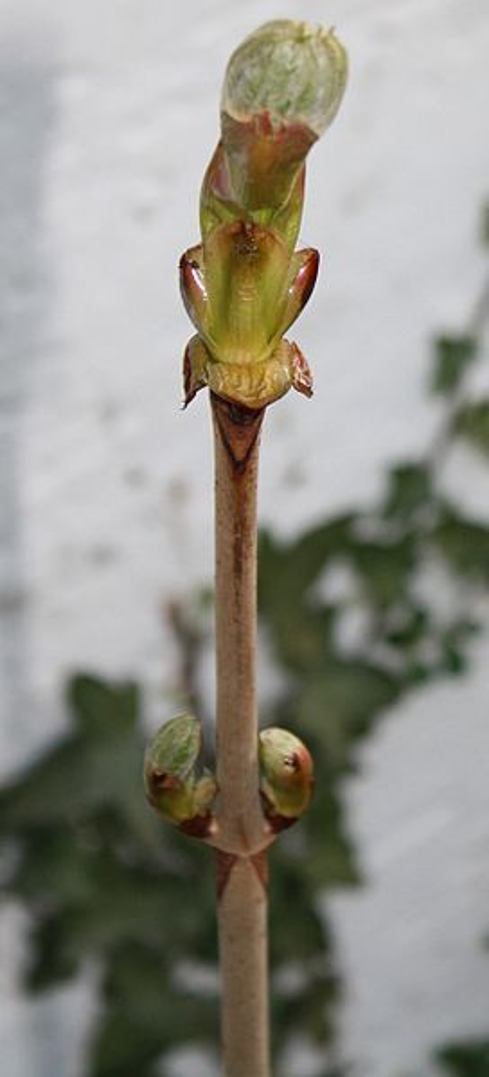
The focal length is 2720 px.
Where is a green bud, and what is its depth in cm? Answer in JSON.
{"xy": [277, 110], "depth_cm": 30.7}
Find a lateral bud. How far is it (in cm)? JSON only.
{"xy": [180, 777], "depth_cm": 39.1}
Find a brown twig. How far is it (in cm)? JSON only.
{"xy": [238, 747], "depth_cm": 37.8}
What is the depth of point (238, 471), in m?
0.348
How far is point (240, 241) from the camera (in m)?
0.325
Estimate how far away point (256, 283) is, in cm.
32.9
